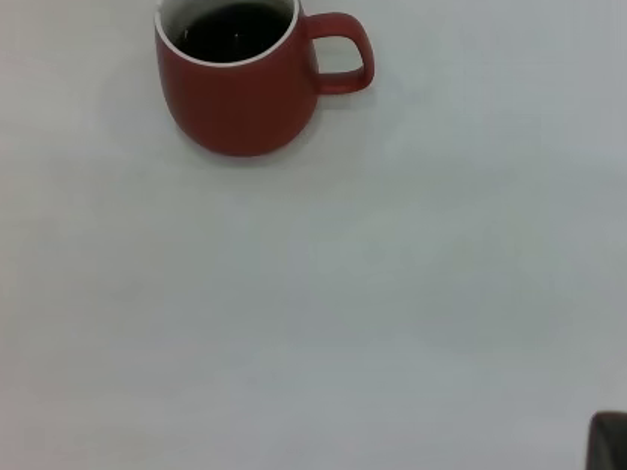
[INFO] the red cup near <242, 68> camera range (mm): 491
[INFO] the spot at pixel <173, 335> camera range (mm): 512
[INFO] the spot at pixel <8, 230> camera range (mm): 549
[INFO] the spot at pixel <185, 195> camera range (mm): 556
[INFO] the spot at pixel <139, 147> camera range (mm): 574
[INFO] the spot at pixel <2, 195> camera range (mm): 561
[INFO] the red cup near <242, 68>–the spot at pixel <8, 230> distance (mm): 176
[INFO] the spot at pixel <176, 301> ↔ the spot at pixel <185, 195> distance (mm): 70
